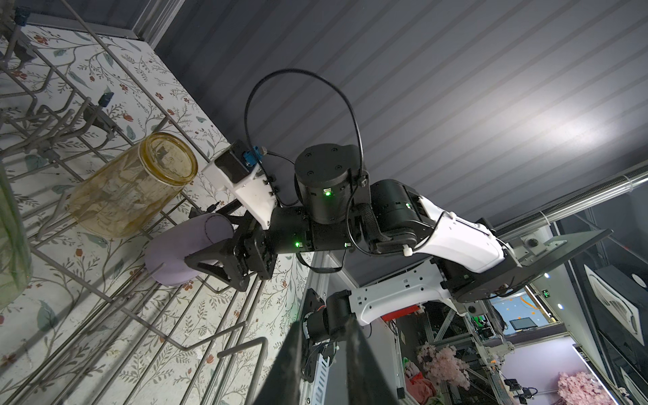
which is deeper pixel x=192, y=330 or pixel x=249, y=233 -> Pixel x=192, y=330
Can you measure pixel x=192, y=330 to pixel x=436, y=15 in cm? A rough figure will do. Say it as you would aloud. -> Seventy-five centimetres
Which is nearer to the camera, would you say: pixel x=436, y=15 or pixel x=280, y=224? -> Pixel x=280, y=224
Estimate the camera's range to pixel x=54, y=146. Measure in cm. A rough figure will do. Say it as you would aloud. -> Thirty-two centimetres
